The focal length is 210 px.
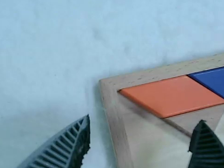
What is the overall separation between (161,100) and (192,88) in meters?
0.02

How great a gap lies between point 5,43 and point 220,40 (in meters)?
0.16

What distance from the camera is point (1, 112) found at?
137 millimetres

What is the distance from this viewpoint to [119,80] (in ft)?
0.47

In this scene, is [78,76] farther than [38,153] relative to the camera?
Yes

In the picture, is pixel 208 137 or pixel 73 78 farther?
pixel 73 78

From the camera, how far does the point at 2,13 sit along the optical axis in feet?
0.49

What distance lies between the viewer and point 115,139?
0.14m

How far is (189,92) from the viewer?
0.15 meters

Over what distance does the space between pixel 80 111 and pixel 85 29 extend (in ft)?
0.20

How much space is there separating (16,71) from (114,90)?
0.228ft

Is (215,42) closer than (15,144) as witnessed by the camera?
No

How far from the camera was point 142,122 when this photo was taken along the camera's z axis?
148 mm

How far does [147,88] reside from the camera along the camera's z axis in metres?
0.14

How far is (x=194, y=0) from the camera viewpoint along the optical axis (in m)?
0.17

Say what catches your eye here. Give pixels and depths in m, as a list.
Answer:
- wooden tray (112, 113): 0.143 m

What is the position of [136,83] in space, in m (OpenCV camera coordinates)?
(0.017, -0.001, 0.146)

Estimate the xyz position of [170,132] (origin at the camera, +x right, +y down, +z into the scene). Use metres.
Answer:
(0.041, 0.034, 0.150)
